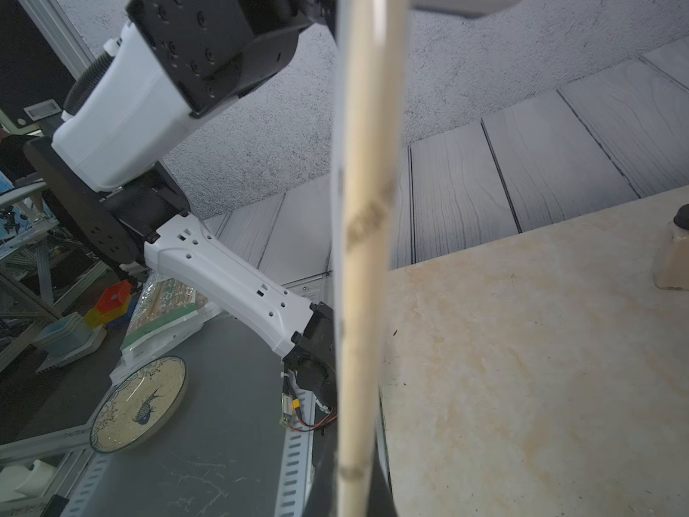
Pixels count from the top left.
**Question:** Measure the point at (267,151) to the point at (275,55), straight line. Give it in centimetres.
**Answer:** Roughly 39.3 cm in a straight line.

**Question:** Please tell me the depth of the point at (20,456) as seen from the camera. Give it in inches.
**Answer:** Close to 20.6 in.

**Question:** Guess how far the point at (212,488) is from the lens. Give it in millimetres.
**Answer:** About 381 mm from the camera.

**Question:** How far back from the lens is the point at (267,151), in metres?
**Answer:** It's 0.542 m away.

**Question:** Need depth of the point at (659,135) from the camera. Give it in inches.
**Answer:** It's roughly 20.4 in from the lens.

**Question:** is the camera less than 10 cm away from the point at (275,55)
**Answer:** no

